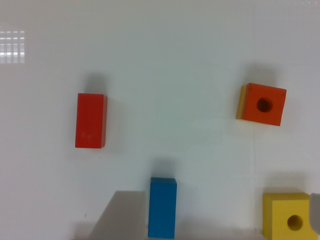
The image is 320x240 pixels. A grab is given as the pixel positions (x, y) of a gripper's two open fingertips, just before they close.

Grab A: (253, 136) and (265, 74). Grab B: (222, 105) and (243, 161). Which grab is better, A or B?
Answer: A

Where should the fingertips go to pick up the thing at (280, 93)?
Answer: [[230, 100], [285, 110]]

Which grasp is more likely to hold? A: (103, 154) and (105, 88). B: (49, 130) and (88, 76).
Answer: A

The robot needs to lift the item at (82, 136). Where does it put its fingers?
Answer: [[71, 119], [115, 122]]

